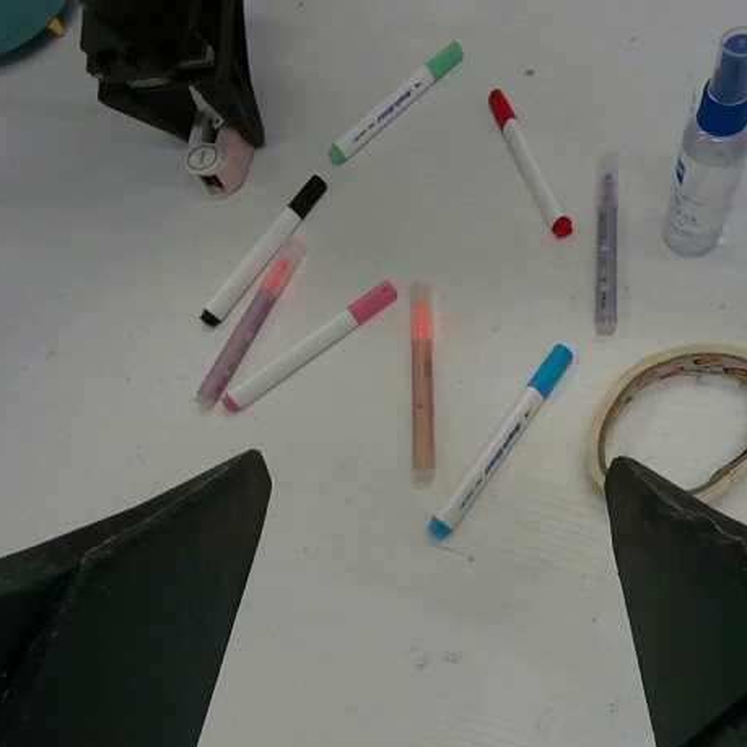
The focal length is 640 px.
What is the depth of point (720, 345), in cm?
32.6
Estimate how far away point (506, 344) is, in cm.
36.5
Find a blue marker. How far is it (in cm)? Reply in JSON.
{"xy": [503, 440], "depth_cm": 33.7}
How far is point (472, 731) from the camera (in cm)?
29.7
